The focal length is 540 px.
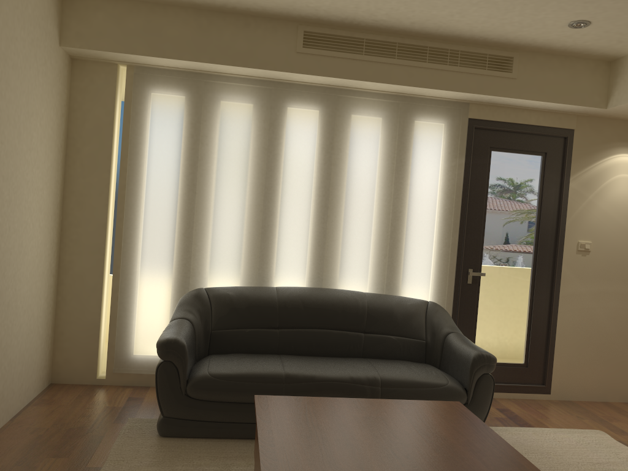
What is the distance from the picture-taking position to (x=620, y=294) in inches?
198

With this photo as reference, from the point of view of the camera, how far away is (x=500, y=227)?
4900 millimetres

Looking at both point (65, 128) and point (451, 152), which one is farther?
point (451, 152)

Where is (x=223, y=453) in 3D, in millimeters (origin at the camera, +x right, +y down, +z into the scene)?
(-553, 1333, 3325)

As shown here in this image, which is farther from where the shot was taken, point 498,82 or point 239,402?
point 498,82

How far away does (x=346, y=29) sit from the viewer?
4.29 m

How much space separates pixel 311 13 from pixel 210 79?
986 millimetres

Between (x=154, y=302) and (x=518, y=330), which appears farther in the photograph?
(x=518, y=330)

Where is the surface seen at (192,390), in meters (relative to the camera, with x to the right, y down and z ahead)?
(-0.78, 0.99, 3.48)

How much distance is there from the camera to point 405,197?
185 inches

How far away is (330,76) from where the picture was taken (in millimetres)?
4284

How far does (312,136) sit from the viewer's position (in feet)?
15.0

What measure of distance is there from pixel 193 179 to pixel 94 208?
32.3 inches

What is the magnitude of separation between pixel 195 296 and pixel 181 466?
1392 mm

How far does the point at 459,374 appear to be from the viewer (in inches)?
153

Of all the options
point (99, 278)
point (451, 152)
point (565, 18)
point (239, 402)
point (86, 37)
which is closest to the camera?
point (239, 402)

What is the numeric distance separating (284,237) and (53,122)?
1949 mm

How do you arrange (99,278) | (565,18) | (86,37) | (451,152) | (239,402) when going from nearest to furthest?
(239,402), (565,18), (86,37), (99,278), (451,152)

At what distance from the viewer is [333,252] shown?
182 inches

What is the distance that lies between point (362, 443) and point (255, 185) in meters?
2.57

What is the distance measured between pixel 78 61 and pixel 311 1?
1.93 m

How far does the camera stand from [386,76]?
14.3 ft

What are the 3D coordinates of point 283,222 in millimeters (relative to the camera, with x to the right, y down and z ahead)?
(-254, -110, 4558)
